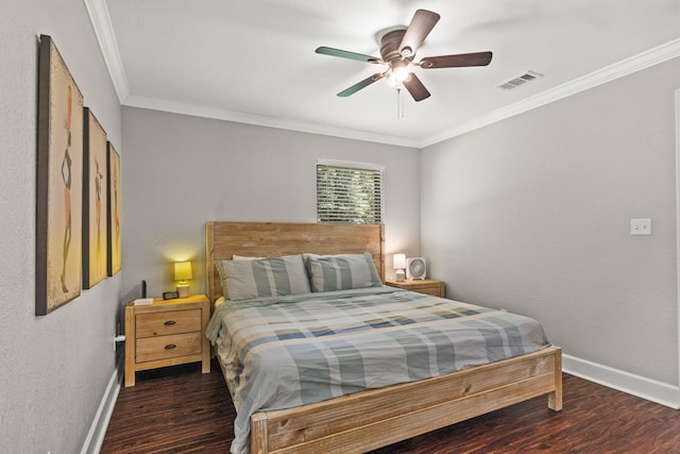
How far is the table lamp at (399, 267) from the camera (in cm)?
457.0
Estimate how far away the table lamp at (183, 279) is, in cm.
339.1
